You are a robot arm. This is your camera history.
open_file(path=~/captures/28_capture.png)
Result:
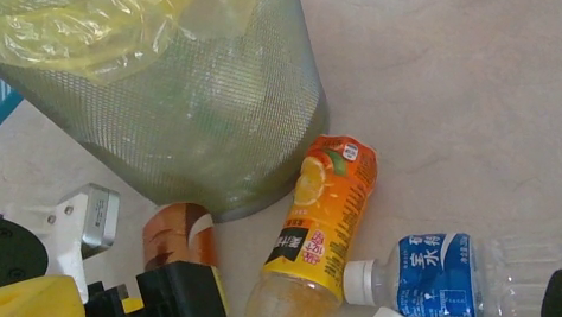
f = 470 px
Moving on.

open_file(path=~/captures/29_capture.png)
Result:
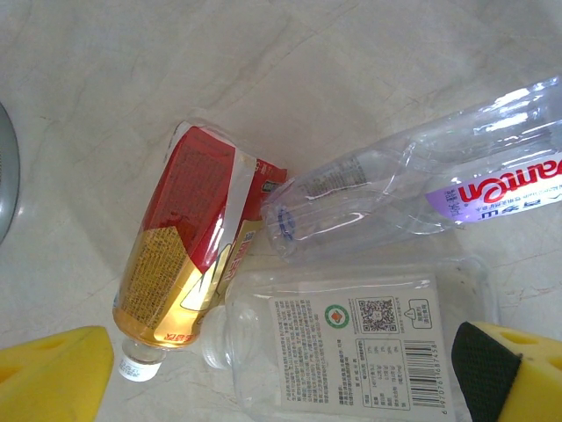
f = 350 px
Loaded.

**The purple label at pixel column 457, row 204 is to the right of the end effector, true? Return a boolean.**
true

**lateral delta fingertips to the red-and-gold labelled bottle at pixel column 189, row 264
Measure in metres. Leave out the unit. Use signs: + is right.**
-0.05

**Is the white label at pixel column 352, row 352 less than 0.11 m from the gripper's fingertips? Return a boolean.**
true

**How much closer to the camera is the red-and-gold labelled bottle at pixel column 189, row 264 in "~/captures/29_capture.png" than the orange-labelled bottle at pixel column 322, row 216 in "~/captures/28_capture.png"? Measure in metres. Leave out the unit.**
0.14

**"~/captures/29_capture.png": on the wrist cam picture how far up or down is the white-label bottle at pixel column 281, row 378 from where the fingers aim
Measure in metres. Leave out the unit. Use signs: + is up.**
-0.09

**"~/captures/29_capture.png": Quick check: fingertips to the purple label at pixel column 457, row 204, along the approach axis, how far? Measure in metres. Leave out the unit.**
0.07

